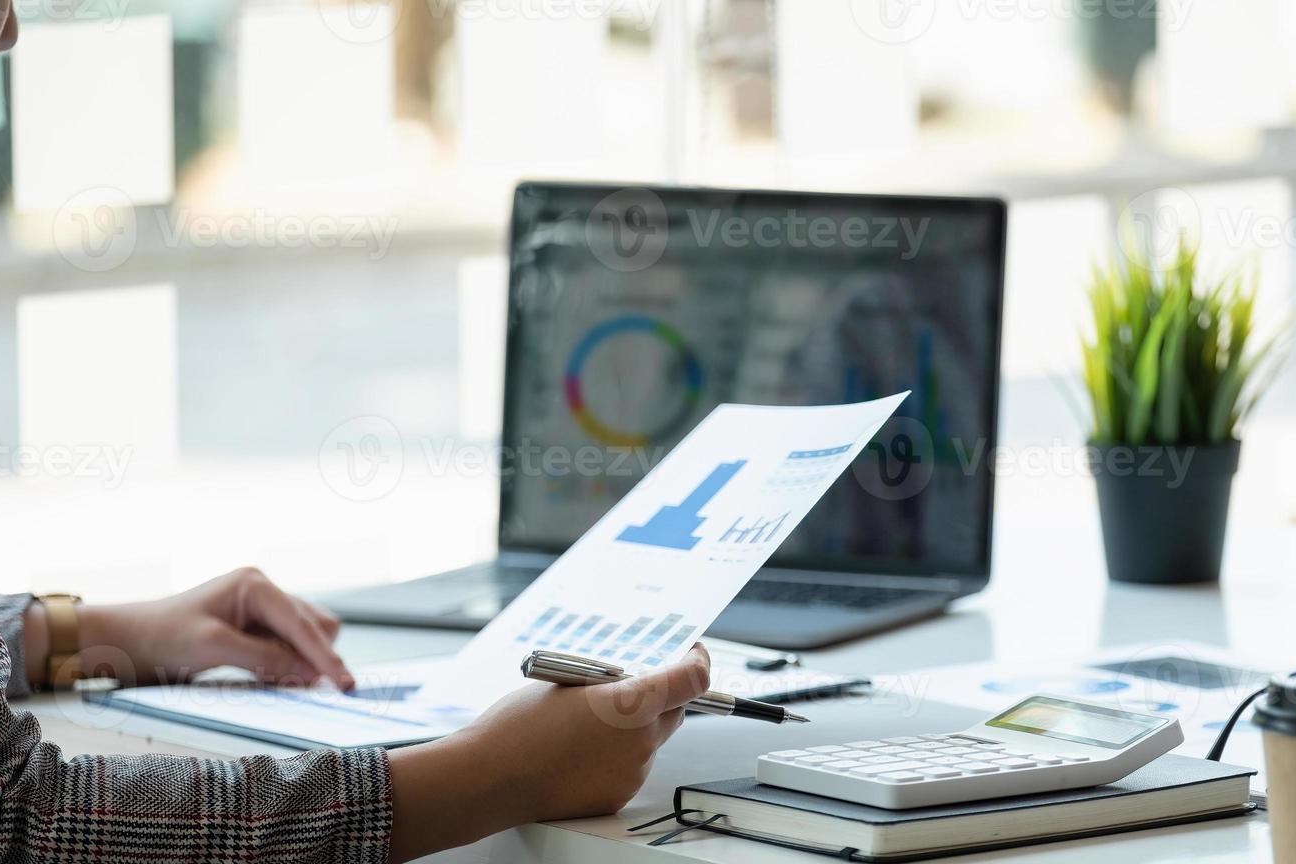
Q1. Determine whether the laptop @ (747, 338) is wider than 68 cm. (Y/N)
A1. N

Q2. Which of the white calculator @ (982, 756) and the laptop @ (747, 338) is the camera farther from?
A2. The laptop, by depth.

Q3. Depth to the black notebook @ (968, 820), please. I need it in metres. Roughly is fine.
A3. Approximately 0.97 m.

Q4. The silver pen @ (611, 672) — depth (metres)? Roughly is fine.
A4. The camera is 1.07 m from the silver pen @ (611, 672).

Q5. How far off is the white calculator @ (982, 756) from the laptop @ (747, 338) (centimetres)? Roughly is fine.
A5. Best guess: 69 cm.

